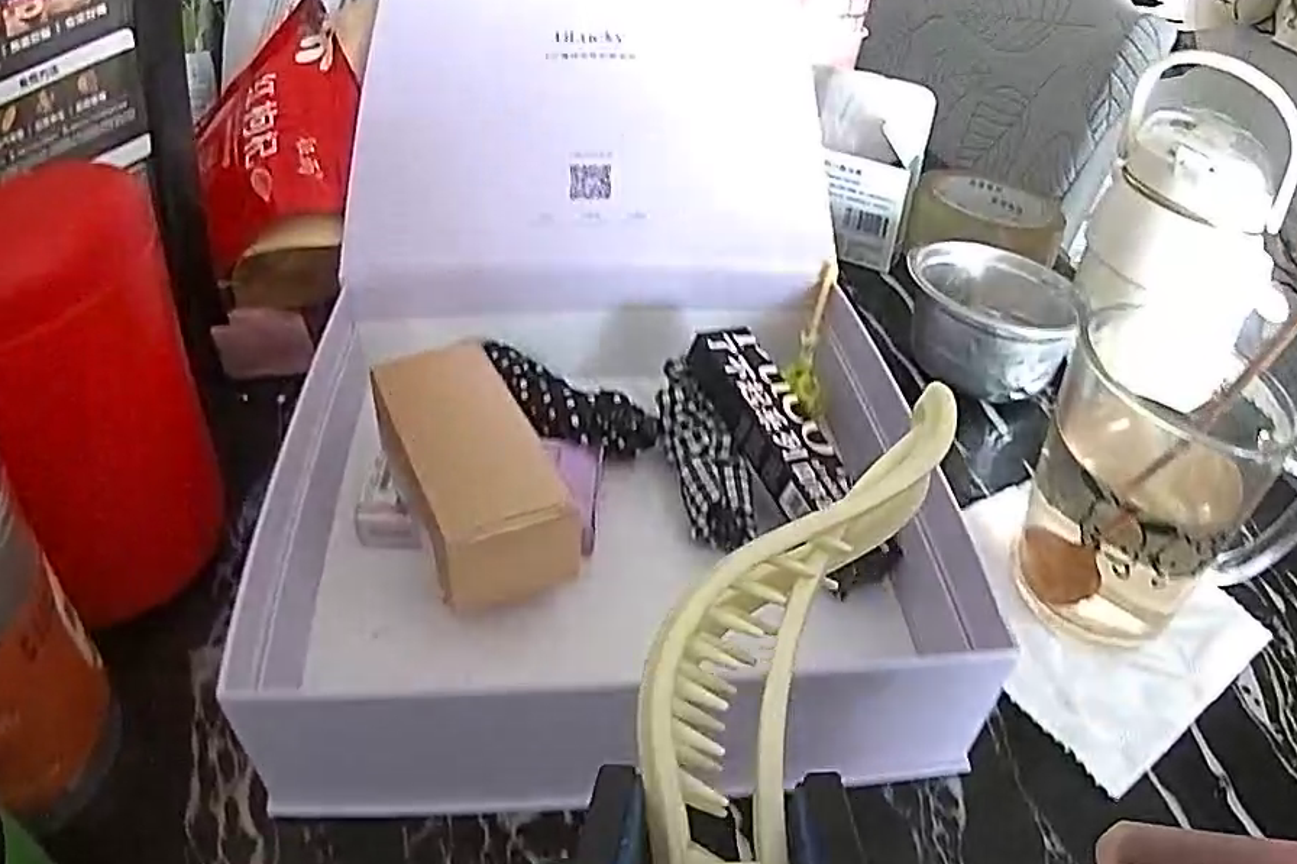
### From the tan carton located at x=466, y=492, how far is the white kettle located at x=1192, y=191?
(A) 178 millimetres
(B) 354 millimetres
(B) 354 millimetres

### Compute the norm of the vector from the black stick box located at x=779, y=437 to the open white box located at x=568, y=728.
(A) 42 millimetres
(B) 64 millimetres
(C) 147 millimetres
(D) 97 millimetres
(C) 147 millimetres

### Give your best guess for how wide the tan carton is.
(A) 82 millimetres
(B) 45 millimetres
(B) 45 millimetres

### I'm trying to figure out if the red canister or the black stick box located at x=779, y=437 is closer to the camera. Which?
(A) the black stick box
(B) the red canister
(B) the red canister

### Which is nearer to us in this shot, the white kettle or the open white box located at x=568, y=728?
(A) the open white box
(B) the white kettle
(A) the open white box

